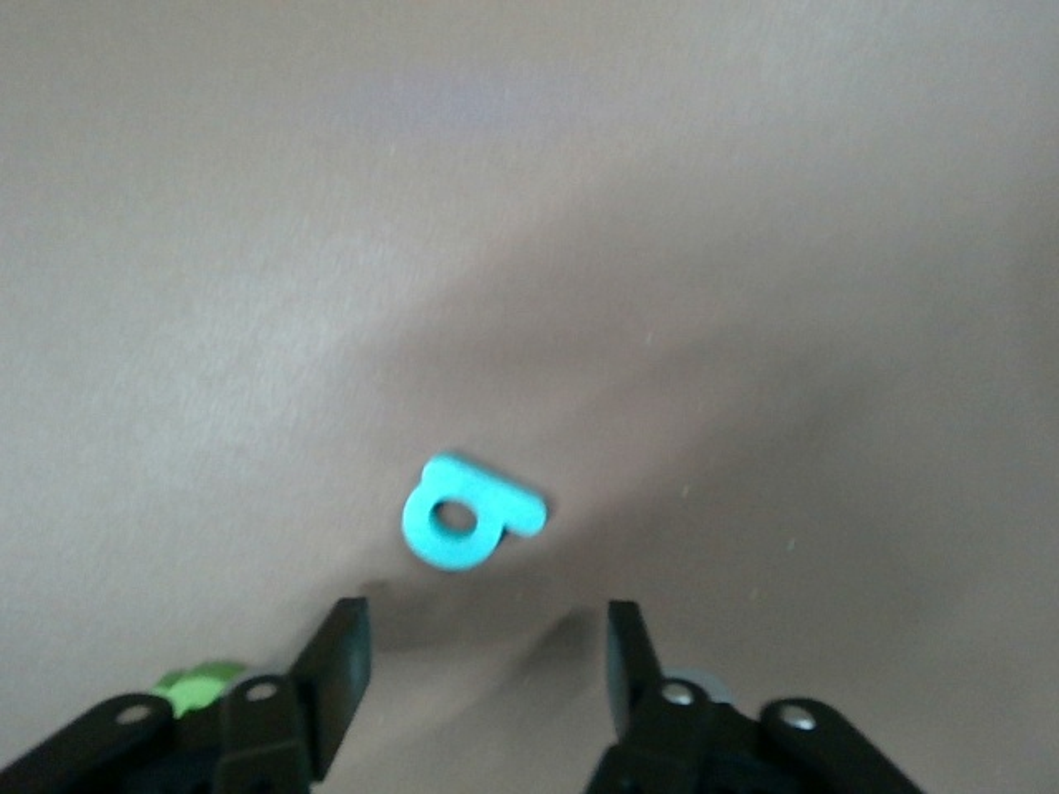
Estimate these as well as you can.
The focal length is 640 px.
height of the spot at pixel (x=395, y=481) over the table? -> About 0.0 centimetres
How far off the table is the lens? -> About 16.2 centimetres
